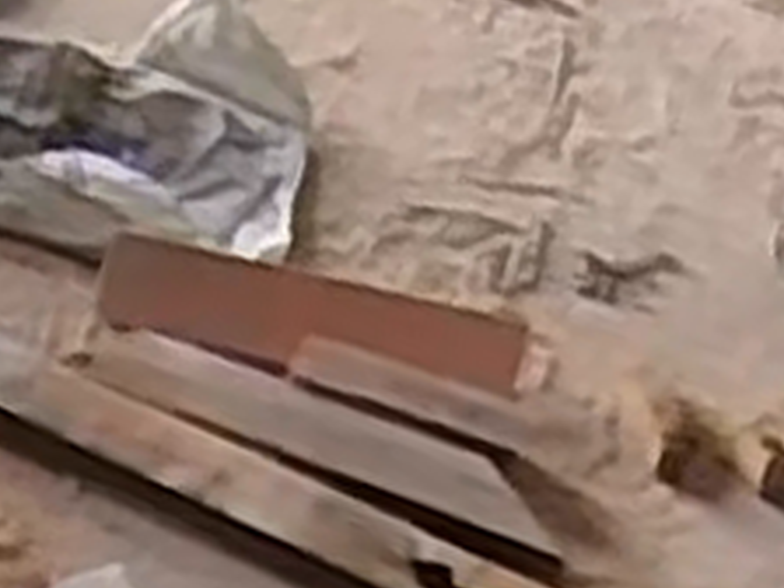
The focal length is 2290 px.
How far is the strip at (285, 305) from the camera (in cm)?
93.9
